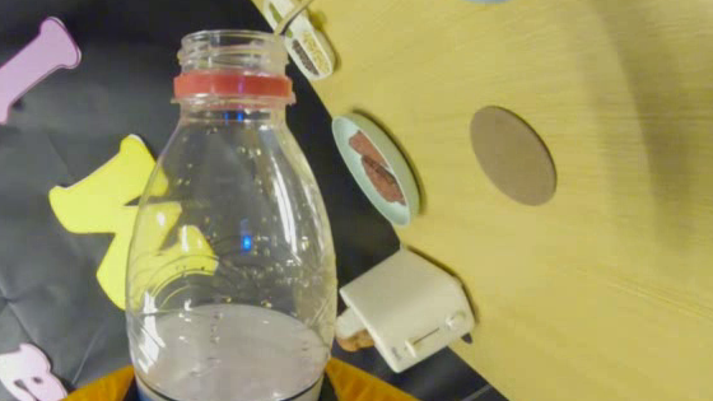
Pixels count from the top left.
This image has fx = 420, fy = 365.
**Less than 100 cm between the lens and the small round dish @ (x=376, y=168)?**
Yep

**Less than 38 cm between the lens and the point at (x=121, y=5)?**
Nope

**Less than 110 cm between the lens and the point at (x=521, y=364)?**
Yep

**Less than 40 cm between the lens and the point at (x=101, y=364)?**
Nope

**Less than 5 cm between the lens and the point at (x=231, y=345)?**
Nope

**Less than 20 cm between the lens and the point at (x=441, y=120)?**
Nope

